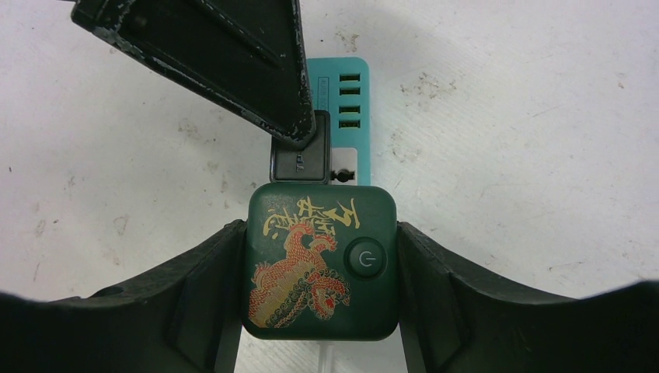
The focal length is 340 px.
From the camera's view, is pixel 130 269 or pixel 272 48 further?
pixel 130 269

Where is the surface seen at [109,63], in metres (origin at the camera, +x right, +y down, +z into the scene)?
(-0.172, -0.097, 0.264)

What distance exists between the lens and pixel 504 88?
0.756ft

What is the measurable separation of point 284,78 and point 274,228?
5.6 centimetres

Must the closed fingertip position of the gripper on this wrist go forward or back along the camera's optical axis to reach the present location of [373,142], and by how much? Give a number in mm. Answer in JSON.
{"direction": "forward", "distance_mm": 79}

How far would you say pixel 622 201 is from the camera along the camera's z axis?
0.672 feet

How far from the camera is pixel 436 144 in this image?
0.224m

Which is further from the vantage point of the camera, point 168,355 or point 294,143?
point 294,143

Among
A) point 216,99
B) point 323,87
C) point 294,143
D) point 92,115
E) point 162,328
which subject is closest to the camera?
point 162,328

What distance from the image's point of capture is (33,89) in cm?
26.4

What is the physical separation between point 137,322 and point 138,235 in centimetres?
19.3

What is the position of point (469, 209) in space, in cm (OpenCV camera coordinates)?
(9.0, 1.5, 21.2)

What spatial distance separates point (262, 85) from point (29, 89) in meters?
0.259

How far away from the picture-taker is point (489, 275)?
0.280ft

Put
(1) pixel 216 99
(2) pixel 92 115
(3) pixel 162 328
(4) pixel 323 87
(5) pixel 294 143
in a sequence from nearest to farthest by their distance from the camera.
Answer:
(3) pixel 162 328, (1) pixel 216 99, (5) pixel 294 143, (4) pixel 323 87, (2) pixel 92 115

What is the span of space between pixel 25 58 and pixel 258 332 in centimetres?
31.5

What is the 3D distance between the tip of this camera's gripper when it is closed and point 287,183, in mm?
29

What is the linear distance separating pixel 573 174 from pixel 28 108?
39.7cm

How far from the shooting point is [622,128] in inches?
8.52

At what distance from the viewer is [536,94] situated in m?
0.227

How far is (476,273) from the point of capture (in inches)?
3.39

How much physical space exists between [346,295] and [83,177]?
22.5 centimetres

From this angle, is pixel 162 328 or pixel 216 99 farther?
pixel 216 99

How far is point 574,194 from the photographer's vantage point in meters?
0.209

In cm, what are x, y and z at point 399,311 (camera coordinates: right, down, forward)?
(2.7, 4.7, 12.7)

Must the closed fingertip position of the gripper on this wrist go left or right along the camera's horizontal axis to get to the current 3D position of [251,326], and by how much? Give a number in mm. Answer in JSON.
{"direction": "left", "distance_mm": 23}

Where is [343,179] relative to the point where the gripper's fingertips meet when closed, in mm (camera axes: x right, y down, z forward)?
(12, -22, 40)
